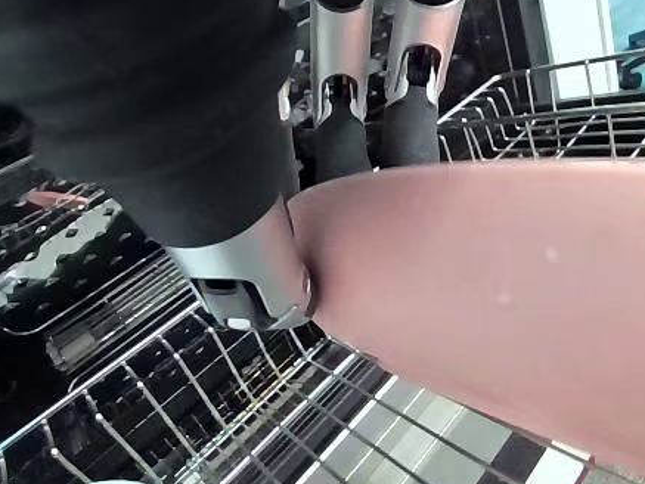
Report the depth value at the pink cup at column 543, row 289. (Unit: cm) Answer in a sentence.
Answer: The pink cup at column 543, row 289 has a depth from the camera of 8.4 cm.
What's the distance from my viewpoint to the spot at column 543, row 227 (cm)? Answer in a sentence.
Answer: In camera coordinates, the spot at column 543, row 227 has a depth of 8.1 cm.
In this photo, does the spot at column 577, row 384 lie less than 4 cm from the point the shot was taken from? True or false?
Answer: False
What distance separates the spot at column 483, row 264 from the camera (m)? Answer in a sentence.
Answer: The spot at column 483, row 264 appears at a camera distance of 0.088 m.
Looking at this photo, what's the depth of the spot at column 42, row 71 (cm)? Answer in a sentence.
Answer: The distance between the lens and the spot at column 42, row 71 is 4.8 cm.
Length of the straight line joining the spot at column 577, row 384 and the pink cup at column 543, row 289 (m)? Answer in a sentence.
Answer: The direct distance between the spot at column 577, row 384 and the pink cup at column 543, row 289 works out to 0.017 m.
